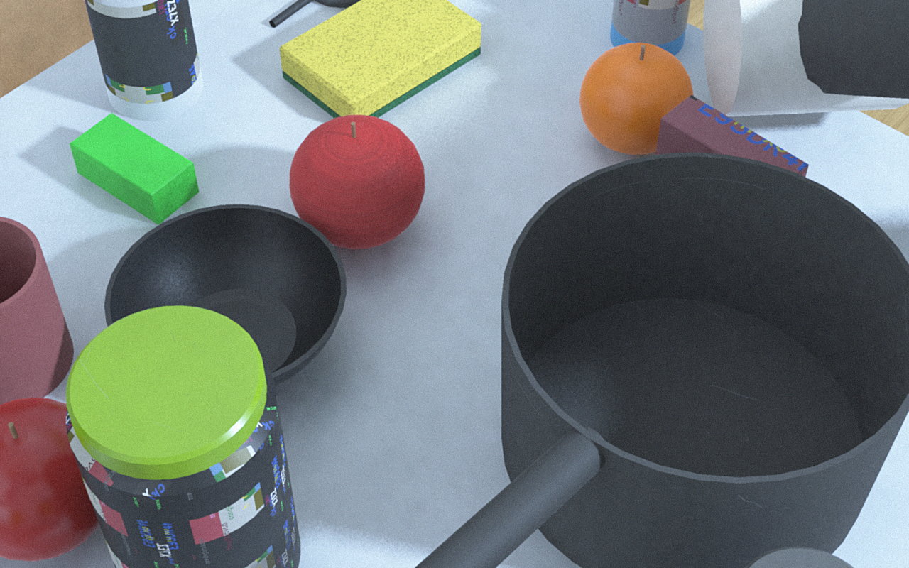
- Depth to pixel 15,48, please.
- Roughly 80.5 inches
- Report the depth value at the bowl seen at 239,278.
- Roughly 32.2 inches
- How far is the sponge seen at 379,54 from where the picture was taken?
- Roughly 36.0 inches
